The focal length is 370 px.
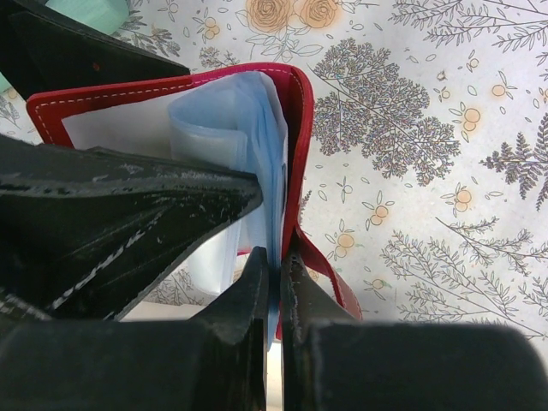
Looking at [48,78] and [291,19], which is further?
[291,19]

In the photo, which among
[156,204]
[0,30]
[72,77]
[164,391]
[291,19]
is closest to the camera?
[164,391]

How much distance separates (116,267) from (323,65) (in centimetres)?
23.3

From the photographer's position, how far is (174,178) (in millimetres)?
115

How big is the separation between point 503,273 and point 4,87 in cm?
46.4

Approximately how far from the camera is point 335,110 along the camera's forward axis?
0.963 feet

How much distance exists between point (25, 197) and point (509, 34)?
1.013 feet

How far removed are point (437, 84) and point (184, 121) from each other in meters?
0.217

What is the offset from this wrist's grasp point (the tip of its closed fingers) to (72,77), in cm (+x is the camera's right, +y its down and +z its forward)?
(-9.5, -8.0, 2.4)

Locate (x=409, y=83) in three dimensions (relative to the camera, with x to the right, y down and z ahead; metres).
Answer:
(0.102, -0.092, 0.279)

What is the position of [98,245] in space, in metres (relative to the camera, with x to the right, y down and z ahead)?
(-0.055, 0.012, 0.115)

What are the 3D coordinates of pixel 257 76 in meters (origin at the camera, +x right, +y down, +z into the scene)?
(-0.006, -0.046, 0.132)

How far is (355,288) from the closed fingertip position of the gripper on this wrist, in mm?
173

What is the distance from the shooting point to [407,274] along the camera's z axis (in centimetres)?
29.1

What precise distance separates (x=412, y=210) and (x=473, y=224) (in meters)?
0.045

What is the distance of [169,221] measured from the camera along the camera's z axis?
4.95 inches

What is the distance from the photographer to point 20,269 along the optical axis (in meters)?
0.101

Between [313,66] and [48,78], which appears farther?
[313,66]

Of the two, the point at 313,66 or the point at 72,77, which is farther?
the point at 313,66

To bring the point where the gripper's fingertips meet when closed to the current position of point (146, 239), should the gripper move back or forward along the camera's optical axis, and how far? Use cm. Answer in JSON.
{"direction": "back", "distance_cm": 2.4}

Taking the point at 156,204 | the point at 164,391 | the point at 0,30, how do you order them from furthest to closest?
the point at 0,30, the point at 156,204, the point at 164,391

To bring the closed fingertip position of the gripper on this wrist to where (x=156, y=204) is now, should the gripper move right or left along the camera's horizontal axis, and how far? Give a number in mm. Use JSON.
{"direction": "left", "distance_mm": 38}

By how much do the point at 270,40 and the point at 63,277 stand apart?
25.3cm

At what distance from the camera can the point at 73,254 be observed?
11.3 cm

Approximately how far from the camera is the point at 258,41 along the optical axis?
30.3cm

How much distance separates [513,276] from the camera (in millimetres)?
273

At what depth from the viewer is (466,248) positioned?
0.279 metres
